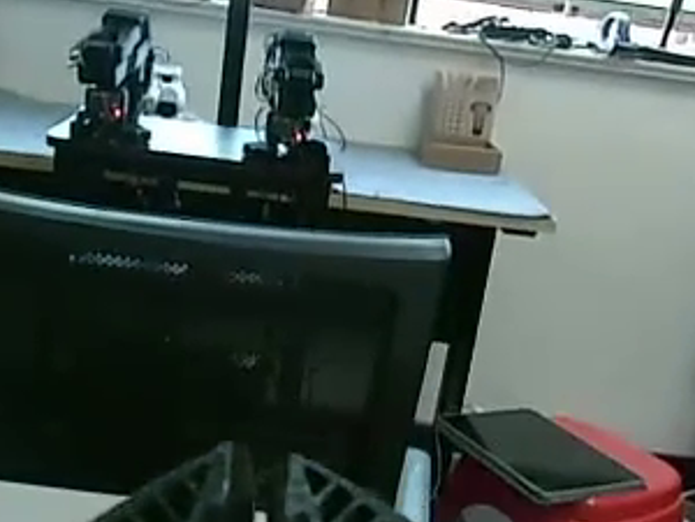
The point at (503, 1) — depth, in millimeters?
About 2306 mm from the camera.
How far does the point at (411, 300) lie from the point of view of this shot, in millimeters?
It's roughly 692 mm from the lens.
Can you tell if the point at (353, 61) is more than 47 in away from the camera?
Yes.
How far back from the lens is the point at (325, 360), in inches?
Close to 28.6 in.
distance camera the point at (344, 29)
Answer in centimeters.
Looks like 220.2 cm.
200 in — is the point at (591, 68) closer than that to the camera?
Yes.
